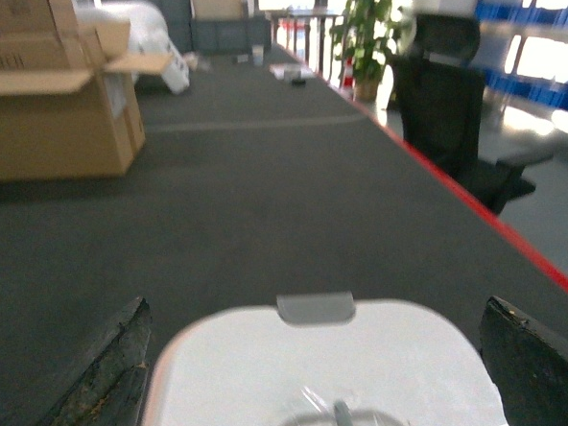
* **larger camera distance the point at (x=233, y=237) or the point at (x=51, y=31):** The point at (x=51, y=31).
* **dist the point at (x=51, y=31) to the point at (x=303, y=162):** 25.0 inches.
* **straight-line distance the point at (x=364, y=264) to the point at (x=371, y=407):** 16.3 inches.
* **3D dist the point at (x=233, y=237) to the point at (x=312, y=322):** 17.1 inches.
